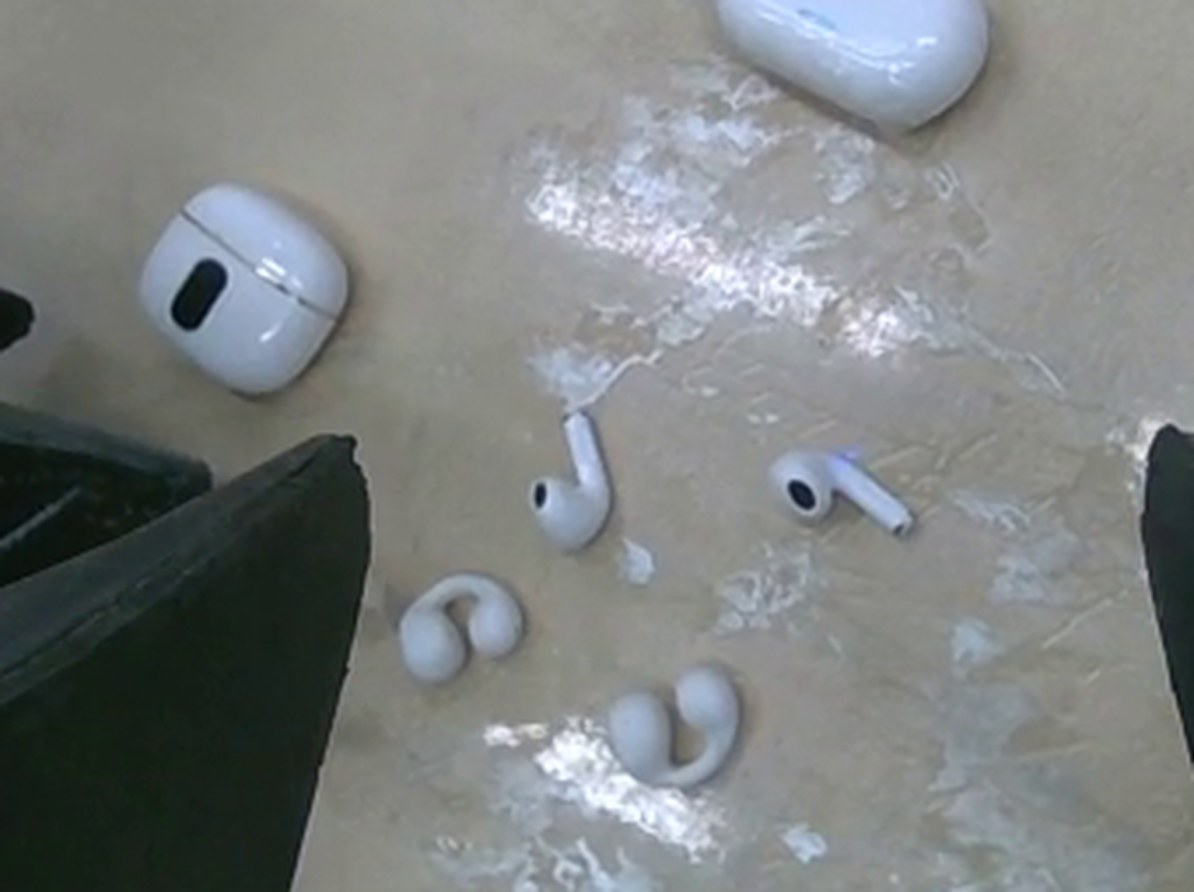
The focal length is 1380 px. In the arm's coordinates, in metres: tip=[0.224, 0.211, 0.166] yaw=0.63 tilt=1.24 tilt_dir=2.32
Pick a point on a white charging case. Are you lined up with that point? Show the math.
White charging case: at (831, 5)
Where the gripper would land if it went straight down: (984, 619)
Gap right in the picture ≈ -0.022 m
Gap up in the picture ≈ 0.131 m
Picture right, in the arm's axes = (cos(yaw), sin(yaw)) = (cos(0.63), sin(0.63)) = (0.808, 0.589)
Picture up, in the arm's axes = (-sin(yaw), cos(yaw)) = (-0.589, 0.808)
Move = gap right × picture right + gap up × picture up = -0.022 × (0.808, 0.589) + 0.131 × (-0.589, 0.808) = (-0.095, 0.093) m
Target = tip + move = (0.224, 0.211) + (-0.095, 0.093) = (0.129, 0.304) m
Distance to move = √((-0.095)² + 0.093²) = 0.133 m
Lined up (within 0.02 m)? 0.133 ≥ 0.02, so no
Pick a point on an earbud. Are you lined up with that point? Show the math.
Earbud: at (435, 645)
Where the gripper would land if it went straight down: (984, 619)
Gap right in the picture ≈ -0.120 m
Gap up in the picture ≈ -0.003 m
Picture right, in the arm's axes = (cos(yaw), sin(yaw)) = (cos(0.63), sin(0.63)) = (0.808, 0.589)
Picture up, in the arm's axes = (-sin(yaw), cos(yaw)) = (-0.589, 0.808)
Move = gap right × picture right + gap up × picture up = -0.120 × (0.808, 0.589) + (-0.003) × (-0.589, 0.808) = (-0.095, -0.073) m
Target = tip + move = (0.224, 0.211) + (-0.095, -0.073) = (0.129, 0.138) m
Distance to move = √((-0.095)² + (-0.073)²) = 0.120 m
Lined up (within 0.02 m)? 0.120 ≥ 0.02, so no
